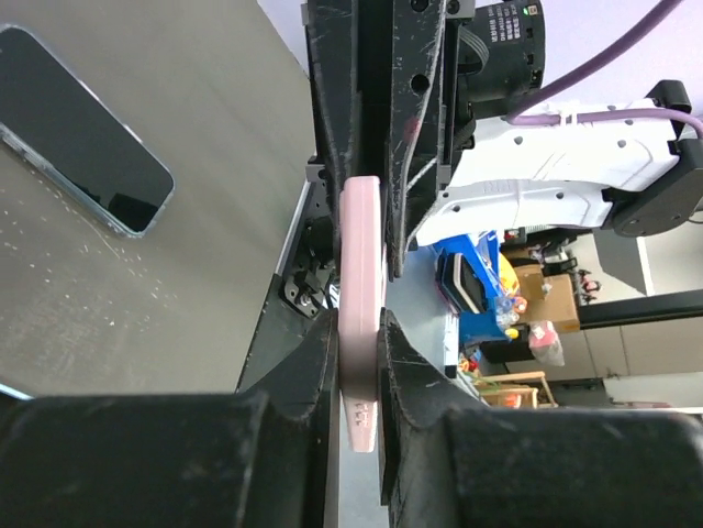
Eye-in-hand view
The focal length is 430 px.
Please say distance from gripper finger tip until the cased phone at column 55, row 121.

approx 0.281 m

